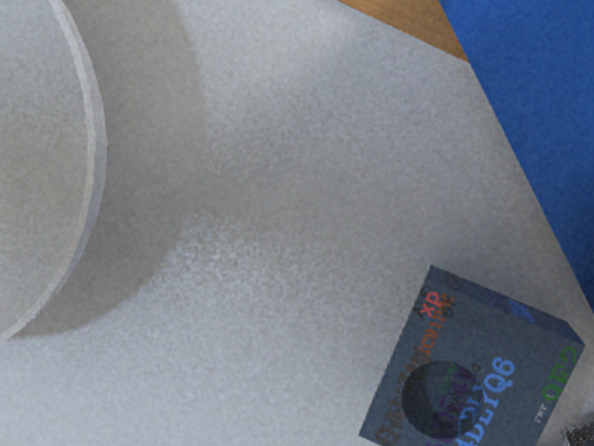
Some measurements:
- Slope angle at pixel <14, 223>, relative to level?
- 9°
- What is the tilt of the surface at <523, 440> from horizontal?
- 0°
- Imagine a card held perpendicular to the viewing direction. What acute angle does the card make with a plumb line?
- 76°
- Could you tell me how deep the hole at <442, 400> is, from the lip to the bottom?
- 0.017 metres
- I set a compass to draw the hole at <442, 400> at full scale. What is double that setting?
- 0.031 metres
